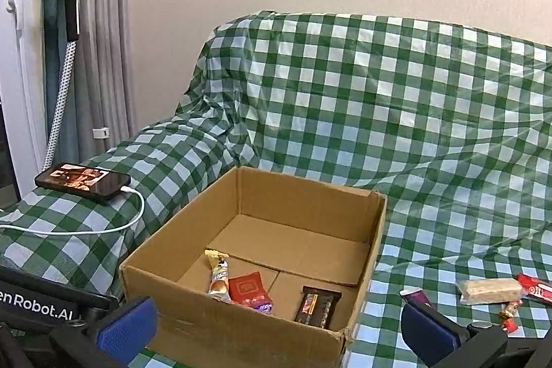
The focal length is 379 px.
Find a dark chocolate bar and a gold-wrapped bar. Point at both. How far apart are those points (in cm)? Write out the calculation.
Dark chocolate bar: at (319, 305), depth: about 49.7 cm
Gold-wrapped bar: at (219, 276), depth: about 52.8 cm
Gap across the image: about 14.3 cm
Depth gap = 52.8 - 49.7 = 3.1 cm
Straight-line distance = sqrt(gap across the image^2 + depth gap^2) = sqrt(14.3^2 + 3.1^2) = 14.6 cm
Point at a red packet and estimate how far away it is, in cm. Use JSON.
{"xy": [249, 288], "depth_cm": 52.9}
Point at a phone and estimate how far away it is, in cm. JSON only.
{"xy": [84, 180], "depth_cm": 52.7}
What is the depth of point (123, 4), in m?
1.01
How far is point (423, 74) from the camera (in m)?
0.74
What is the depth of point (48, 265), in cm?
39.9
